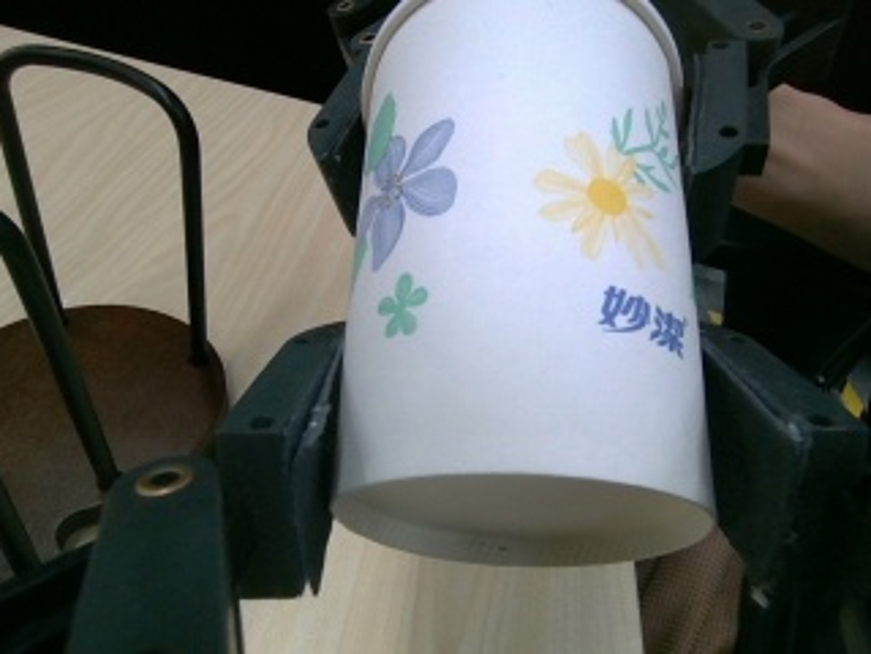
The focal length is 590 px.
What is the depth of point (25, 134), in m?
0.380
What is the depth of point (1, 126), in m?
0.200
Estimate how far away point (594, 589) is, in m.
0.227
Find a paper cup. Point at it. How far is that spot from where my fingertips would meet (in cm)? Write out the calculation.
Where the fingertips would meet: at (508, 366), depth: about 11.4 cm
Paper cup: at (523, 459), depth: about 6.4 cm
Ahead = object depth - fingertip depth = 6.4 - 11.4 = -5.0 cm
Right of the fingertips: about -0.2 cm
Down from the fingertips: about 0.7 cm
Straight-line distance = sqrt(ahead^2 + right^2 + down^2) = sqrt((-5.0)^2 + (-0.2)^2 + 0.7^2) = 5.1 cm
